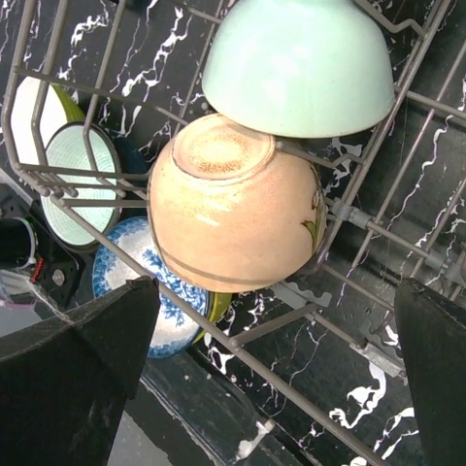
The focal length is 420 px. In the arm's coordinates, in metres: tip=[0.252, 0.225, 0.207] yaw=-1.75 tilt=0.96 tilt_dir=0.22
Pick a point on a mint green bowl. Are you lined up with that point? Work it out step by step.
Mint green bowl: at (299, 68)
Going straight down, the gripper lands at: (406, 255)
Gap right in the image ≈ -0.024 m
Gap up in the image ≈ 0.103 m
Image right, in the arm's axes = (cos(yaw), sin(yaw)) = (cos(-1.75), sin(-1.75)) = (-0.178, -0.984)
Image up, in the arm's axes = (-sin(yaw), cos(yaw)) = (0.984, -0.178)
Move = gap right × image right + gap up × image up = -0.024 × (-0.178, -0.984) + 0.103 × (0.984, -0.178) = (0.106, 0.005) m
Target = tip + move = (0.252, 0.225) + (0.106, 0.005) = (0.358, 0.230) m
Length of the move = √(0.106² + 0.005²) = 0.106 m
Lined up (within 0.02 m)? 0.106 ≥ 0.02, so no
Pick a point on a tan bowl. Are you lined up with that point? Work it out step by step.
Tan bowl: at (236, 198)
Going straight down, the gripper lands at: (406, 255)
Gap right in the image ≈ -0.053 m
Gap up in the image ≈ 0.037 m
Image right, in the arm's axes = (cos(yaw), sin(yaw)) = (cos(-1.75), sin(-1.75)) = (-0.178, -0.984)
Image up, in the arm's axes = (-sin(yaw), cos(yaw)) = (0.984, -0.178)
Move = gap right × image right + gap up × image up = -0.053 × (-0.178, -0.984) + 0.037 × (0.984, -0.178) = (0.046, 0.046) m
Target = tip + move = (0.252, 0.225) + (0.046, 0.046) = (0.298, 0.271) m
Length of the move = √(0.046² + 0.046²) = 0.065 m
Lined up (within 0.02 m)? 0.065 ≥ 0.02, so no
